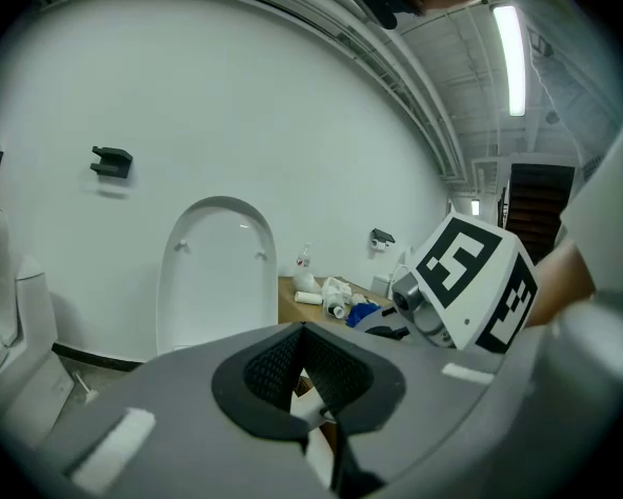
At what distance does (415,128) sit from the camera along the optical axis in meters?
1.600

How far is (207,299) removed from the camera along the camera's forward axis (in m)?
0.429

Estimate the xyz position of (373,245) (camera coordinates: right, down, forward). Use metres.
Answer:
(0.510, -0.030, 1.275)

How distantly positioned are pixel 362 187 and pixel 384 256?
67.6 cm

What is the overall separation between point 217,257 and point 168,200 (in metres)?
0.391

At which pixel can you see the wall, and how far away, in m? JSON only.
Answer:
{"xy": [285, 105], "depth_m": 0.718}

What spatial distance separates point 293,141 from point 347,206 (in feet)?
1.805

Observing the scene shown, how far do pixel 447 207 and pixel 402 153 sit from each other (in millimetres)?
2258

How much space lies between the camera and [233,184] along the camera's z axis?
26.03 inches

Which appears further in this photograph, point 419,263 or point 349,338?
point 419,263

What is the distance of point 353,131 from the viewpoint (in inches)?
39.96

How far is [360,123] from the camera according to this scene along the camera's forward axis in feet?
3.433

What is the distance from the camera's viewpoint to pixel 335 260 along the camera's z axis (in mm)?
1077

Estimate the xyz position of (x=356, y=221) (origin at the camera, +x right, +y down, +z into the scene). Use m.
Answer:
(0.329, -0.205, 1.141)

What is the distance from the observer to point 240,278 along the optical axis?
1.644 ft

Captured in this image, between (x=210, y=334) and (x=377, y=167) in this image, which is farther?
(x=377, y=167)

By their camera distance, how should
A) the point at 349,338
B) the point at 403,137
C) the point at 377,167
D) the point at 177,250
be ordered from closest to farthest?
the point at 349,338 → the point at 177,250 → the point at 377,167 → the point at 403,137

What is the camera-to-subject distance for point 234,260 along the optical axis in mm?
490
